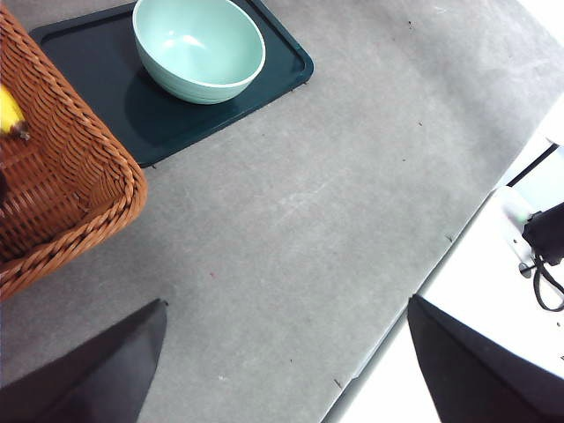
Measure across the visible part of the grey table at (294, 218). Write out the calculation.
Physical size ≈ 25.5 cm
Edges: (204, 140), (399, 309)
Size in the image = sqrt((399 - 204)^2 + (309 - 140)^2) = 258 px
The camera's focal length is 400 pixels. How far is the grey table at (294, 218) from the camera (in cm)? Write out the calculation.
Distance = focal length * physical size / size in the image = 400 * 25.5 / 258 = 39.5 cm
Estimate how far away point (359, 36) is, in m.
0.560
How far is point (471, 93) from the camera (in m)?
0.607
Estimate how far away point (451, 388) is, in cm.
9.5
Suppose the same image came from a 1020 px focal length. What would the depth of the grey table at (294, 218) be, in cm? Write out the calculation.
Distance = focal length * physical size / size in the image = 1020 * 25.5 / 258 = 100.8 cm
